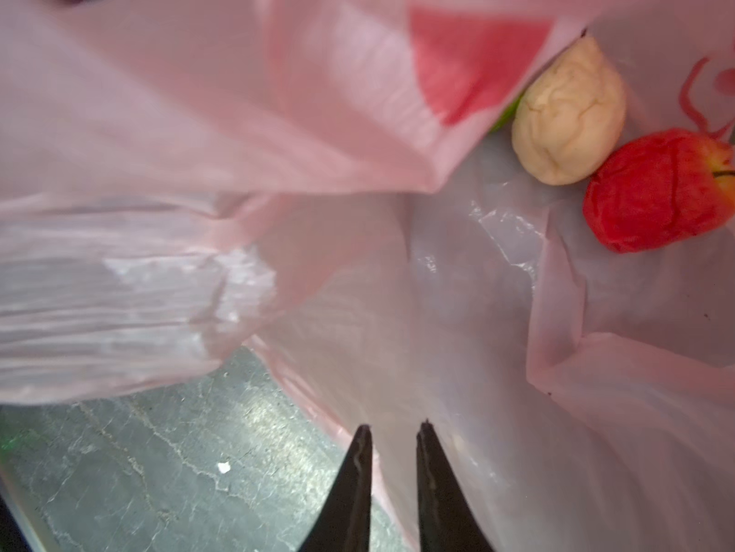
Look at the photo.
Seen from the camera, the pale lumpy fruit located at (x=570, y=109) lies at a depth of 18.2 cm.
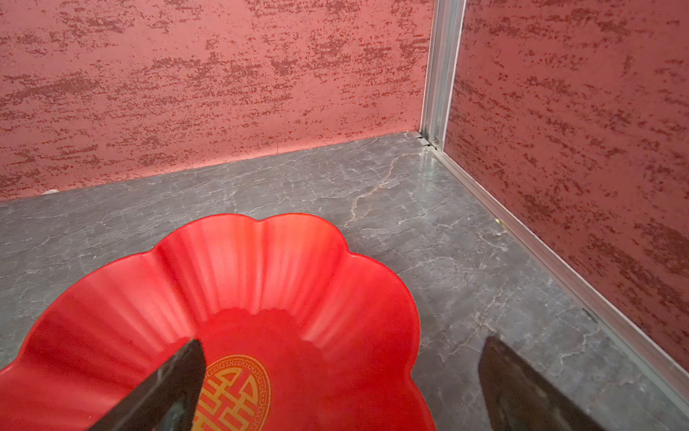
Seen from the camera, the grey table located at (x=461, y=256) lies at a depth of 27.4 cm.
